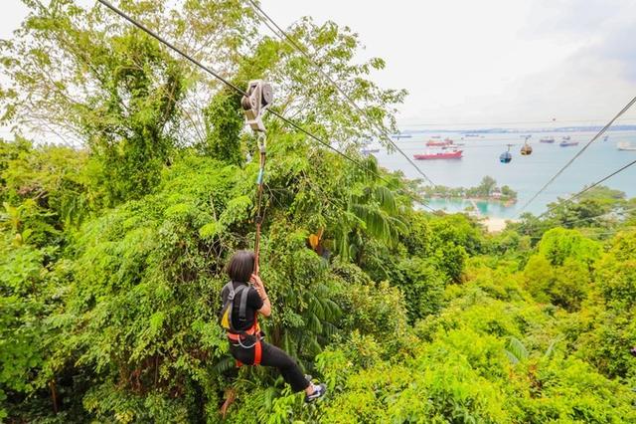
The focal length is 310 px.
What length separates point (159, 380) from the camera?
453 centimetres

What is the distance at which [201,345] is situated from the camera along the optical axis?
4.26 meters

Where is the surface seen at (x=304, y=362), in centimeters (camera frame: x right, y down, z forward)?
(-23, 255, 521)

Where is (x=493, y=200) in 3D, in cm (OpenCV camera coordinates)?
(4351, -283, 7638)

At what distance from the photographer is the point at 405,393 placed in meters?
2.98

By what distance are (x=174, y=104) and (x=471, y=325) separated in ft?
21.3

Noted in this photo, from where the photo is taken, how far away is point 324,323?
578cm

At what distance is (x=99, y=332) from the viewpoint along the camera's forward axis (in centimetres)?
431

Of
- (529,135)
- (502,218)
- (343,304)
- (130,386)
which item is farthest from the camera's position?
(502,218)

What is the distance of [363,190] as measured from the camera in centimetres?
632

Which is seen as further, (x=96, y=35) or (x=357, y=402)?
(x=96, y=35)

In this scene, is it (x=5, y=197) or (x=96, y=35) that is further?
(x=5, y=197)

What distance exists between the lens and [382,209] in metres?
7.00

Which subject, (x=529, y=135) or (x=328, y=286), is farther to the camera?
(x=529, y=135)

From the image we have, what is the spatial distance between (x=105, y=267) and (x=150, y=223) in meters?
1.01

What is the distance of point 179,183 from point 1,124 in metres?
3.65

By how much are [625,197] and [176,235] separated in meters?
82.9

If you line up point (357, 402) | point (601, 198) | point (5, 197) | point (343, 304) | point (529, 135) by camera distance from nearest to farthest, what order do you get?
1. point (357, 402)
2. point (343, 304)
3. point (5, 197)
4. point (529, 135)
5. point (601, 198)

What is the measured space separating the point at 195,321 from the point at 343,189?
3.01 metres

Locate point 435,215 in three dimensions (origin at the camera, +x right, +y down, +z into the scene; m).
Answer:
(8.91, 0.26, 23.30)

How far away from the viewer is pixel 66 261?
525 centimetres

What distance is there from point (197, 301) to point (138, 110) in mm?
2991

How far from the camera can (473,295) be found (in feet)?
30.0
